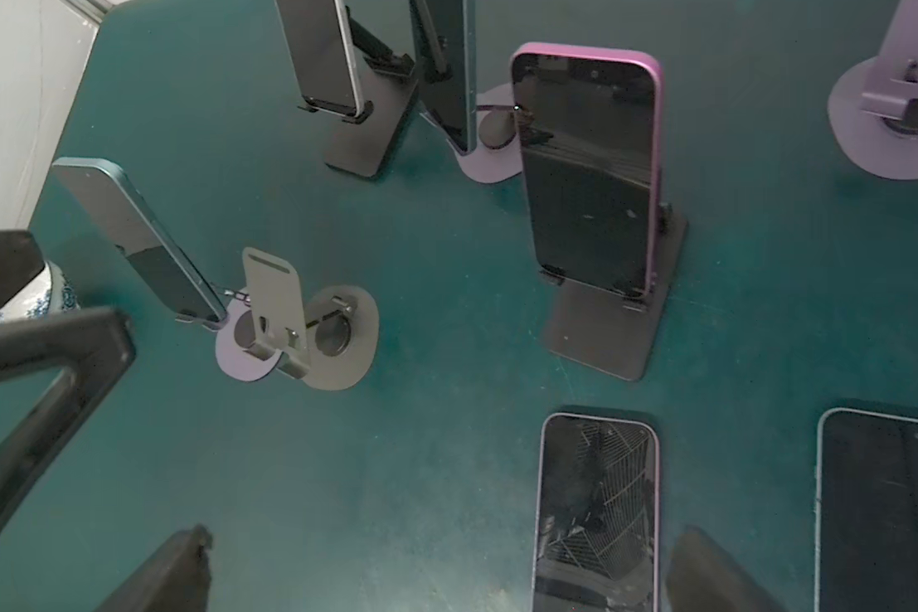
<question>Would a small move of the gripper to the camera's right take it farther from the purple-edged phone near 588,96?</question>
<answer>No</answer>
<question>Which word, right or left, makes 'the purple-edged phone near 588,96 is not to the ___ of the gripper' false from the camera's view?</question>
<answer>Right</answer>
